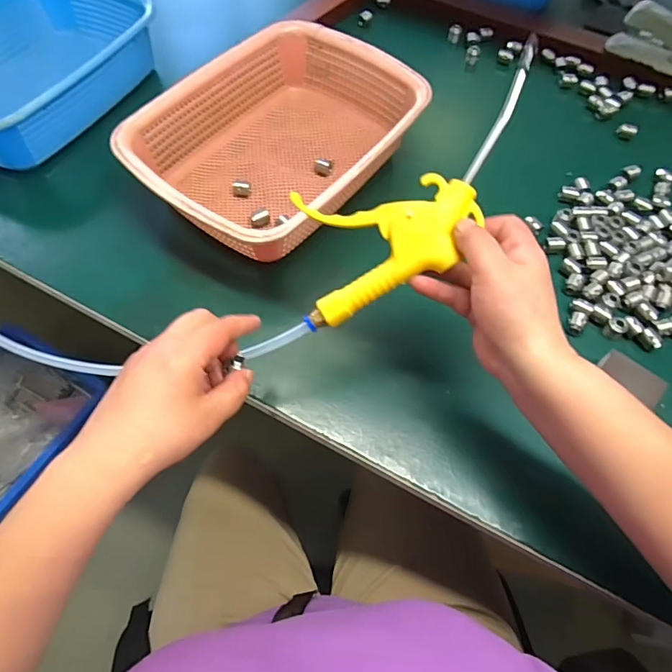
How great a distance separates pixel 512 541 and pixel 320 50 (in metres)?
0.55

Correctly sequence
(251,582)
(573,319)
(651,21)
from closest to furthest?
(573,319) → (251,582) → (651,21)

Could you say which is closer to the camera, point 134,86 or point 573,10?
point 134,86

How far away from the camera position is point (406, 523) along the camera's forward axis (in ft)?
1.84

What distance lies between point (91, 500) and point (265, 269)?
0.903 ft

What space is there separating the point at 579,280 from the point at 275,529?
0.43 metres

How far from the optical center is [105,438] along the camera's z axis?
273 millimetres

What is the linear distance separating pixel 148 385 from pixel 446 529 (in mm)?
413

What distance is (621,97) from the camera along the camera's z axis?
61.1 centimetres

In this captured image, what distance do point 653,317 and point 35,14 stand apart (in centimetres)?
82.5

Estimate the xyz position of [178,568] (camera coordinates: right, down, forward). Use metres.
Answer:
(-0.185, 0.271, 0.549)

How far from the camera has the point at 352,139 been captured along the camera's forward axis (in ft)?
1.82

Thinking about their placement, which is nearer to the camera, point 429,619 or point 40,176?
point 429,619

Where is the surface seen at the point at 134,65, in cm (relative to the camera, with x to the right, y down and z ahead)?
(-25.0, -33.7, 58.5)

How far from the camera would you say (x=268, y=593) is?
502 mm

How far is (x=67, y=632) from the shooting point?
844 mm

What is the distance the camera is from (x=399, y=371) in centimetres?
60.6

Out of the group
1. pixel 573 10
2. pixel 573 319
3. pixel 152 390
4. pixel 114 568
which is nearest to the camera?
pixel 152 390

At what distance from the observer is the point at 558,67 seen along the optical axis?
642 mm

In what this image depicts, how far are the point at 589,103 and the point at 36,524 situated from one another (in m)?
0.73

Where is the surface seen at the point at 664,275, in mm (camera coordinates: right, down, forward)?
(320, -59, 457)

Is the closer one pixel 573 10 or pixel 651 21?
pixel 651 21

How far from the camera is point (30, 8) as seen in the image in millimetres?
613
